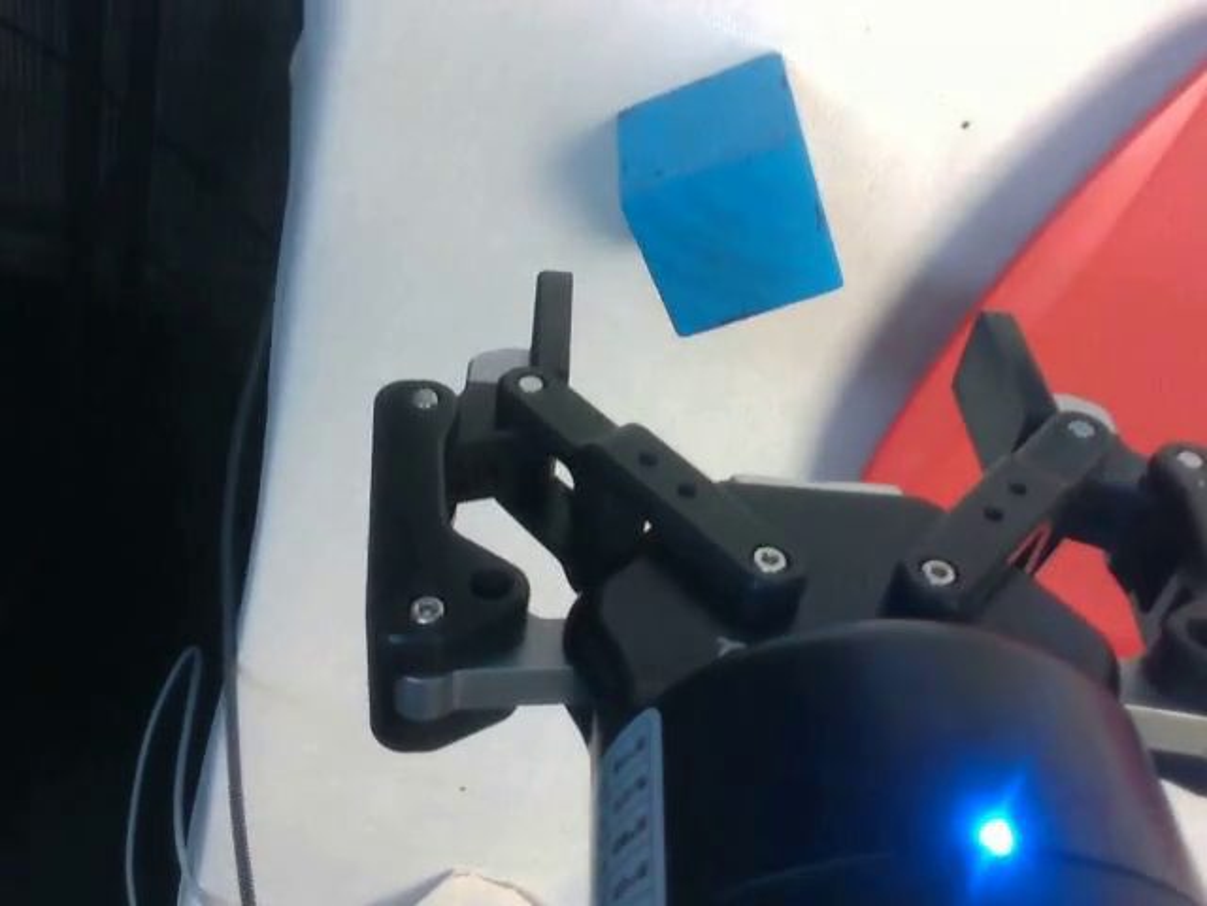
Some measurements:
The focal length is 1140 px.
quick check: the red tray or the blue cube closer to cam?
a. the red tray b. the blue cube
b. the blue cube
is the blue cube thinner than 3 centimetres across
a. Yes b. No
b. No
